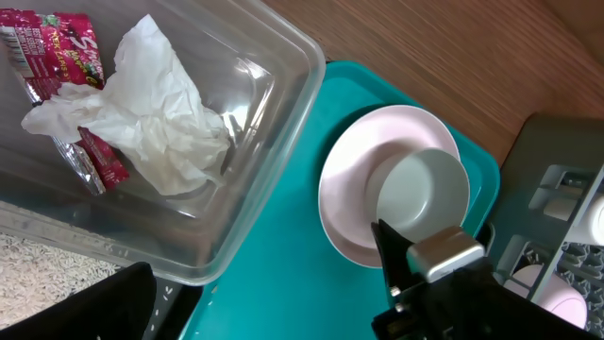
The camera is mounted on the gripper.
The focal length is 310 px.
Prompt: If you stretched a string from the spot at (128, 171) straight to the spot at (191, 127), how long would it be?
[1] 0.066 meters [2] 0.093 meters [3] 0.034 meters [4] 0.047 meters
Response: 1

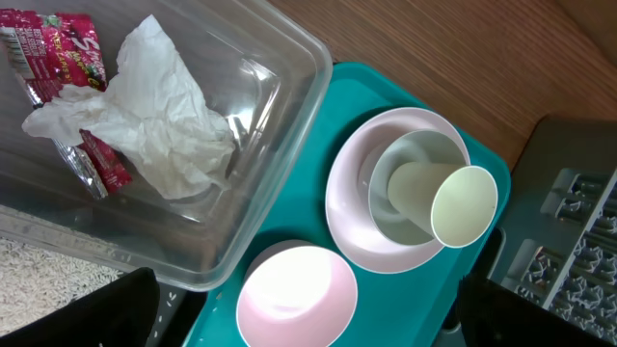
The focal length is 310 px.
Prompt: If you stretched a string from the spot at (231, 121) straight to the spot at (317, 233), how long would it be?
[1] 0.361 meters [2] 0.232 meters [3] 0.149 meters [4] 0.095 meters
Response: 3

